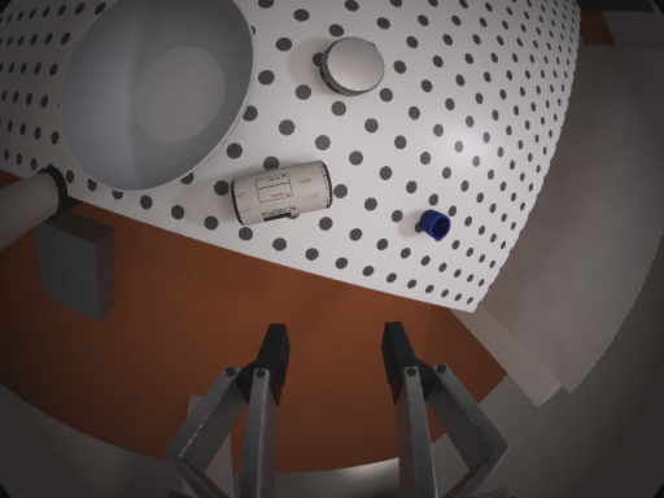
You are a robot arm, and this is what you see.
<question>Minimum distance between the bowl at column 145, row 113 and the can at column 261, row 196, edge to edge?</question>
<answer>4.6cm</answer>
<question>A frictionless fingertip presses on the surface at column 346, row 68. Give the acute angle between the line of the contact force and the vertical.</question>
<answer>0°</answer>
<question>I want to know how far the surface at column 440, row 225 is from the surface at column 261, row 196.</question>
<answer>31.7cm</answer>
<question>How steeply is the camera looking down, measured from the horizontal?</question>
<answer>61°</answer>
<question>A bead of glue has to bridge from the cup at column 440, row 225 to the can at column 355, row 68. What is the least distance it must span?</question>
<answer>22.5cm</answer>
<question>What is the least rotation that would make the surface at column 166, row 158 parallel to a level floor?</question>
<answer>57°</answer>
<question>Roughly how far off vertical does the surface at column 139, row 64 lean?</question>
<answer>42°</answer>
